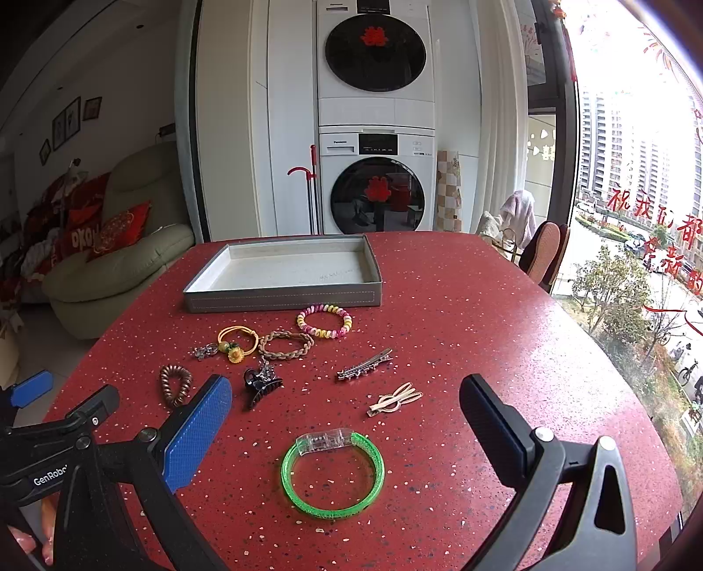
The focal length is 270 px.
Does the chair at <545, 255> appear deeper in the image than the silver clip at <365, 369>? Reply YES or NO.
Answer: YES
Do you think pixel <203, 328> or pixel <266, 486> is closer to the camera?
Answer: pixel <266, 486>
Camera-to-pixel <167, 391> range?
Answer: 8.8 inches
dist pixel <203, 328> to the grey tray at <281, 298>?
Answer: 4.7 inches
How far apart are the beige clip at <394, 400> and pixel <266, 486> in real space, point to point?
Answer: 5.3 inches
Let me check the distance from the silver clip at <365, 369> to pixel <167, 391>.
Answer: 8.3 inches
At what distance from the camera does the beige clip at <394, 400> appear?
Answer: 9.1 inches
